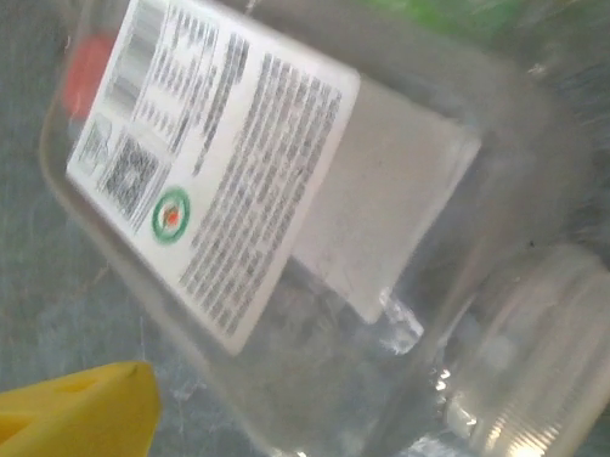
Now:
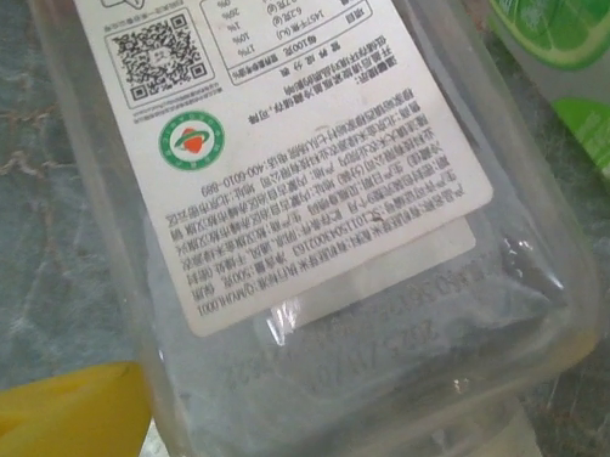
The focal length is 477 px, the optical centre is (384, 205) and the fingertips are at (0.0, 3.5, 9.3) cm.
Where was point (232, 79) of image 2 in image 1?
[173, 154]
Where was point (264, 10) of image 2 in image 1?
[167, 88]
